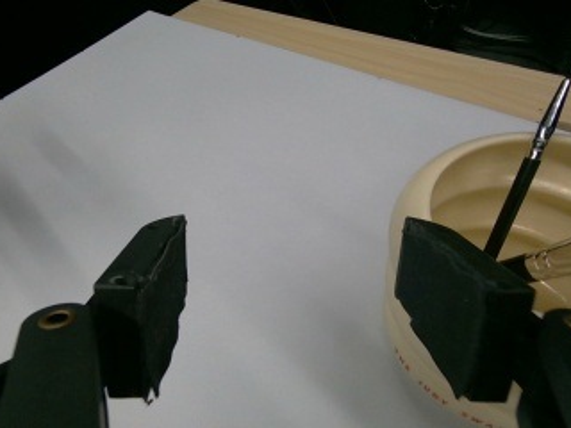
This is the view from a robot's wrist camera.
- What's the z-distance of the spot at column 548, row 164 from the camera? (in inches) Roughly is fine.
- Roughly 7 in.
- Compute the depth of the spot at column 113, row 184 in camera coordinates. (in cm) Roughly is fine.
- Roughly 34 cm.
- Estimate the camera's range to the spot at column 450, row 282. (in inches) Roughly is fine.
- Roughly 3 in.
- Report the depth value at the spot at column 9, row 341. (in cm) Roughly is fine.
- Roughly 25 cm.
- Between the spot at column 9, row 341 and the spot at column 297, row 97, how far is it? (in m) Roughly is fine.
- Roughly 0.31 m.
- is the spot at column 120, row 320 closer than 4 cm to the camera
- Nope.
